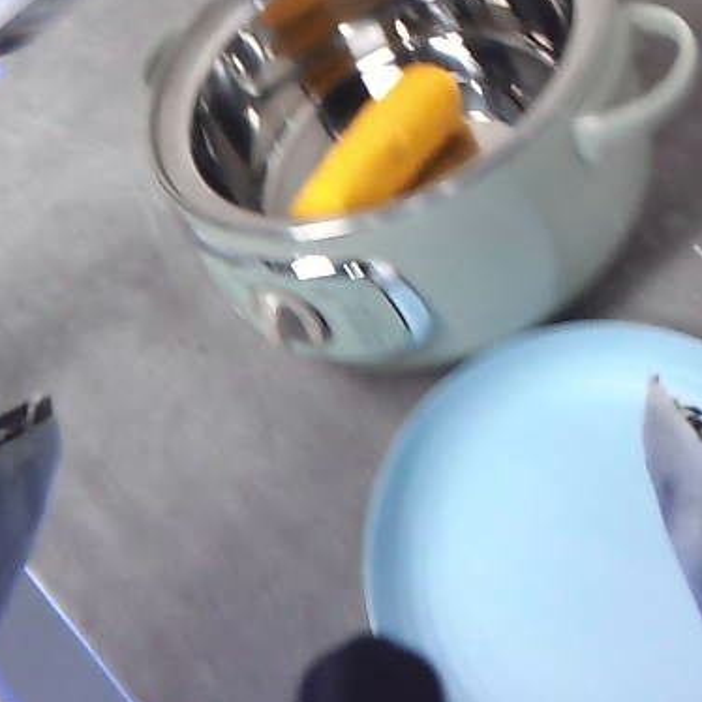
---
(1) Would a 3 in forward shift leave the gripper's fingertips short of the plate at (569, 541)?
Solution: Yep.
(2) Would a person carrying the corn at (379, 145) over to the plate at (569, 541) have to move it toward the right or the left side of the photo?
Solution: Right.
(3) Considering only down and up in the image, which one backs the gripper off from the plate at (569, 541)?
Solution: Up.
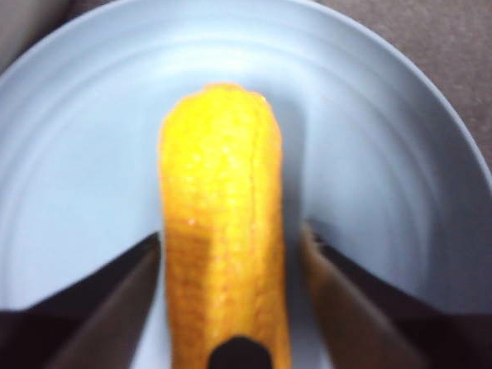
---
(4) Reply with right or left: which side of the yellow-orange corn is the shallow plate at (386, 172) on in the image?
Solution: Right.
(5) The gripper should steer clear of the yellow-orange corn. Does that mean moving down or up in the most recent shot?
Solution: Down.
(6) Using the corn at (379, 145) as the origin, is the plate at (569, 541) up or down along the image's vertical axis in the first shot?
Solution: Down.
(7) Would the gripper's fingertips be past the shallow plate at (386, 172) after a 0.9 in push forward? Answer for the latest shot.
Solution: Yep.
